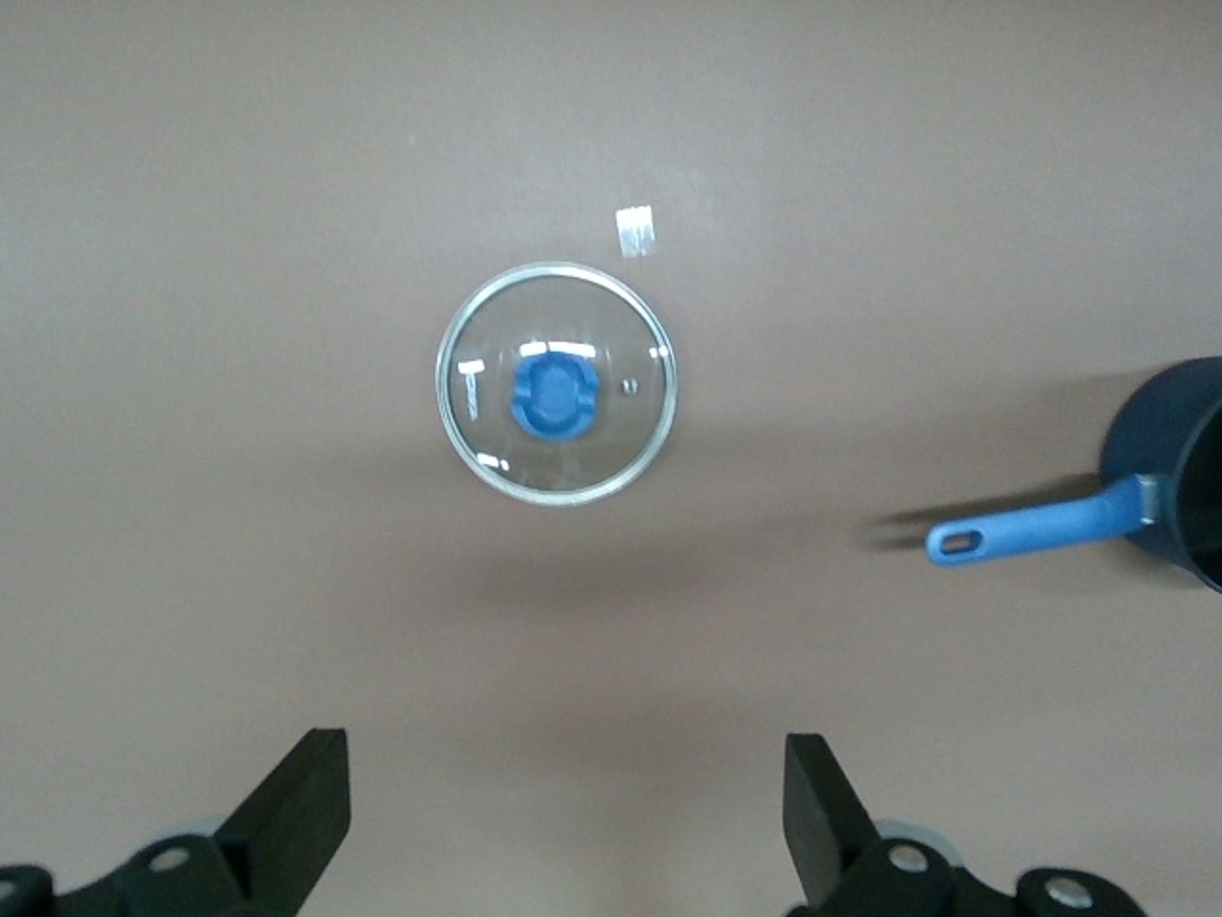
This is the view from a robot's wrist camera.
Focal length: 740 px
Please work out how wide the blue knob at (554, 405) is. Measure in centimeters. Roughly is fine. 5
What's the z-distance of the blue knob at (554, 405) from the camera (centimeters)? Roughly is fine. 49
